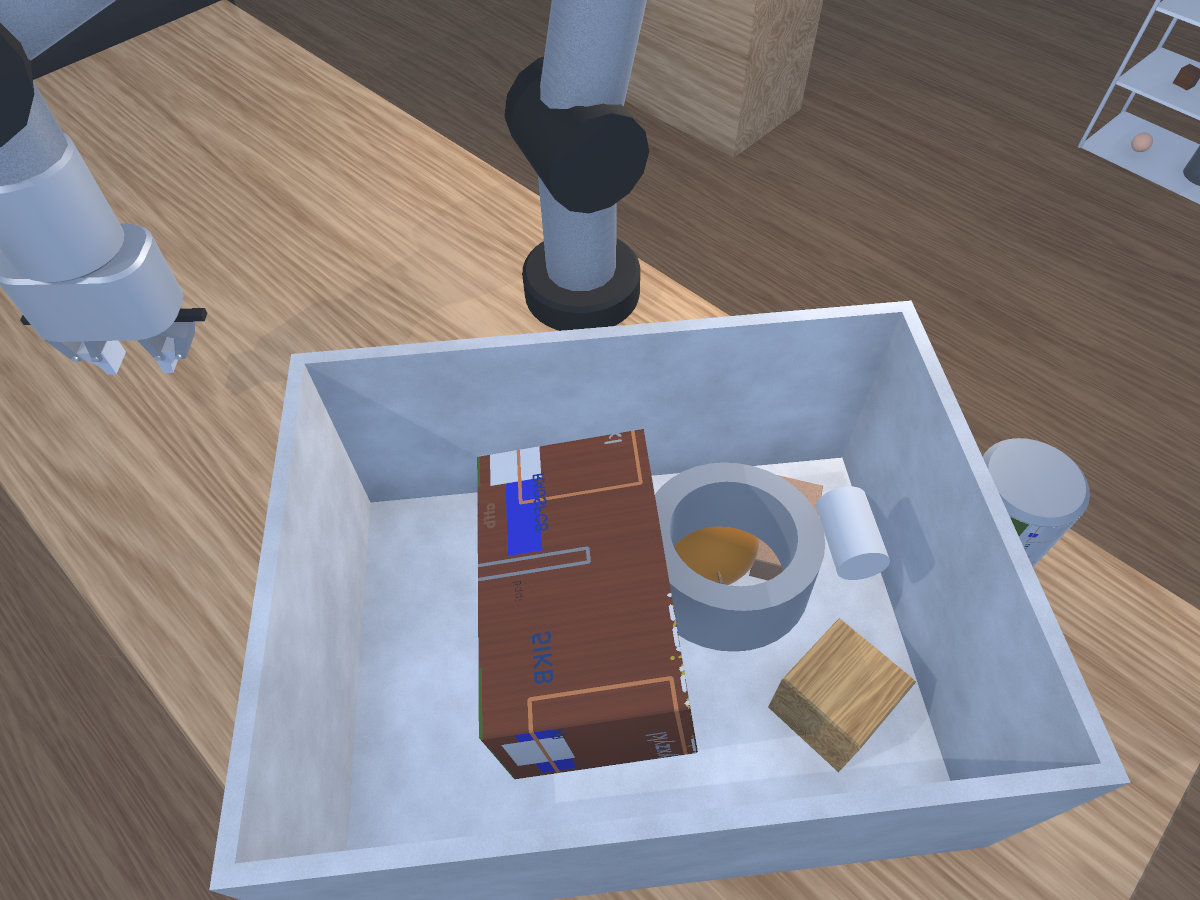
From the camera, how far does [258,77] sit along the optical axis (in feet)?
3.28

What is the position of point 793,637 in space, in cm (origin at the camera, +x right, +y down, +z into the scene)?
(13.7, 13.3, 57.2)

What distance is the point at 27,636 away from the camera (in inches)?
49.68

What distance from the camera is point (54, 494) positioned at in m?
0.65

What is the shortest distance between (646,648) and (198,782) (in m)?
1.03

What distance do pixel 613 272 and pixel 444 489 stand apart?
10.06 inches

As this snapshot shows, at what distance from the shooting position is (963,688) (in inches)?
19.16

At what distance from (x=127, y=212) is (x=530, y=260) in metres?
0.45

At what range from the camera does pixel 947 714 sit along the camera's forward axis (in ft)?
1.68

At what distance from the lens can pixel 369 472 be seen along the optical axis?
1.993 feet

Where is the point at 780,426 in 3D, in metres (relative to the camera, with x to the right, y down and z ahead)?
(0.137, -0.018, 0.614)

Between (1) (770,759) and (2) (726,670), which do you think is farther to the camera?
(2) (726,670)

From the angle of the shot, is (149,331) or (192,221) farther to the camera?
(192,221)

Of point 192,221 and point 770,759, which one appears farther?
point 192,221

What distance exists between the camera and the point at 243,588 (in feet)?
1.98

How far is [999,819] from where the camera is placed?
407 mm

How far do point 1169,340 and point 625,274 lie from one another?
1.38m
